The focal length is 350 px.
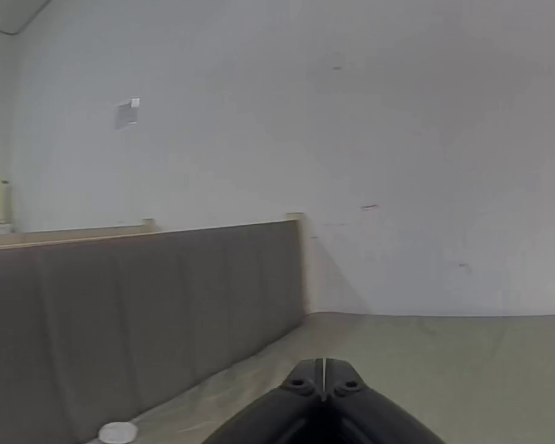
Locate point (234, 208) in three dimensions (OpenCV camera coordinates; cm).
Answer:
(-18.9, -5.8, 151.1)

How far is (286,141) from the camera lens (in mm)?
1371

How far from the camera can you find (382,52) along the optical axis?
1.155 m

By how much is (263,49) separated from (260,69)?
96mm

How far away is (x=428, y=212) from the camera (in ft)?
3.644

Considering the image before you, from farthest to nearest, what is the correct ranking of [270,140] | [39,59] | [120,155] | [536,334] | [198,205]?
1. [39,59]
2. [120,155]
3. [198,205]
4. [270,140]
5. [536,334]

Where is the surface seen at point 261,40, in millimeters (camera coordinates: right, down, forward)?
(-91, -806, 1413)

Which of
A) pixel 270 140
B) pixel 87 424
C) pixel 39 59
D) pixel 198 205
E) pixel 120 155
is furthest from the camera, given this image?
pixel 39 59

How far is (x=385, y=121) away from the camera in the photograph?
1.168m

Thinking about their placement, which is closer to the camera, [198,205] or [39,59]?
[198,205]

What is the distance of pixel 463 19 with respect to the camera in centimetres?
99.0

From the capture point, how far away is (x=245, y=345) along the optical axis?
0.927 m

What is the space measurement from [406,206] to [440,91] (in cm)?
42.9

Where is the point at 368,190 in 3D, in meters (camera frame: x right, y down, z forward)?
(0.328, -0.113, 1.216)

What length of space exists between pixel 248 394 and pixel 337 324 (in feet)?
1.722

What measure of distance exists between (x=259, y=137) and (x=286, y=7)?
0.604m

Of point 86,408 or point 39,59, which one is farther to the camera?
point 39,59

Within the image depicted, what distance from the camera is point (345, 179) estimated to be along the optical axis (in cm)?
125.8

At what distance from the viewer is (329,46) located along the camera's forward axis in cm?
125.7

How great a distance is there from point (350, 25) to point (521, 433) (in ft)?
4.585

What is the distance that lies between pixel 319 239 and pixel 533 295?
0.810 m

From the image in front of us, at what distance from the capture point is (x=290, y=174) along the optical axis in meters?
1.369

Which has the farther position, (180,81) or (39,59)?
(39,59)
